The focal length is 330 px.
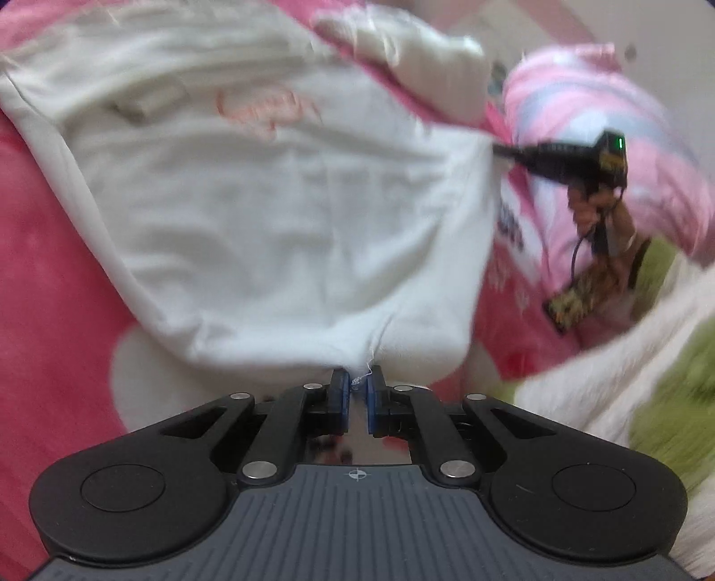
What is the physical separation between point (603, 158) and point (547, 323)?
29.3 cm

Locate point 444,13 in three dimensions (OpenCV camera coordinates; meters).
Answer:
(0.393, -1.294, 1.096)

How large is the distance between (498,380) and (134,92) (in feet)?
1.64

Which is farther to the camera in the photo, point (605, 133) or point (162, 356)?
point (605, 133)

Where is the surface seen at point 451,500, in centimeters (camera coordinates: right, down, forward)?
(1.7, 3.8, 5.2)

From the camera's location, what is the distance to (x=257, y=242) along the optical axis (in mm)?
239

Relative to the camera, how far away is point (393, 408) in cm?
9.8

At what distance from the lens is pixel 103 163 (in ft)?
0.57

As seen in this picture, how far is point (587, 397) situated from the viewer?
0.777ft

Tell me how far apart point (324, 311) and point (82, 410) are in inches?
7.18

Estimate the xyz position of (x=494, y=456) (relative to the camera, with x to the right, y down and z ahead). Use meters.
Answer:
(0.032, 0.038, 0.068)

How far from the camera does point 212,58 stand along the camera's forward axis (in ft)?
0.95

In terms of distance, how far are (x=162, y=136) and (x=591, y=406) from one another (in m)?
0.42

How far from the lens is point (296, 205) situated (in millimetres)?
274

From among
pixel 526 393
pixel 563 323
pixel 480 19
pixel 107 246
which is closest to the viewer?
pixel 107 246

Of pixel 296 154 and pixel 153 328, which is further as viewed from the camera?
pixel 296 154

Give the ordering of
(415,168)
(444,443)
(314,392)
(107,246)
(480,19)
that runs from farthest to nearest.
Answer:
(480,19) > (415,168) > (107,246) > (314,392) > (444,443)

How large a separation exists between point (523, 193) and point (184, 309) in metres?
0.76

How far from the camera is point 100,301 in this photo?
0.17m

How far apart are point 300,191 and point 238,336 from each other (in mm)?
148

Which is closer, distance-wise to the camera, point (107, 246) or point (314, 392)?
point (314, 392)

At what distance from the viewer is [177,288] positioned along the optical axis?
191 mm

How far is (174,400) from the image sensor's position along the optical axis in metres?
0.17
